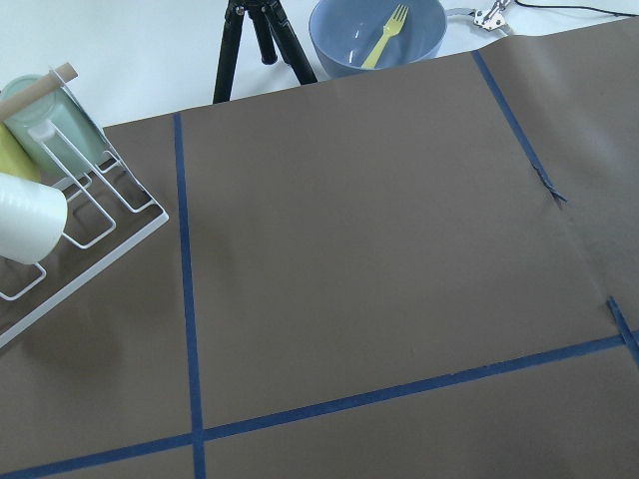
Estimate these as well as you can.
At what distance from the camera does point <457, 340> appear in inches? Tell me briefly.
Measured from the camera, point <457, 340> is 17.1 inches away.
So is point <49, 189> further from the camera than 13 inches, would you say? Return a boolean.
True
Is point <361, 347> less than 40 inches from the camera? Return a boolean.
True
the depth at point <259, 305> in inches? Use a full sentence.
Seen from the camera, point <259, 305> lies at a depth of 18.4 inches.
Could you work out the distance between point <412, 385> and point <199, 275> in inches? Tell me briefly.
Between point <412, 385> and point <199, 275>, the distance is 9.5 inches.
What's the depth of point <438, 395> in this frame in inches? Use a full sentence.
The distance from the camera to point <438, 395> comes out to 16.3 inches.
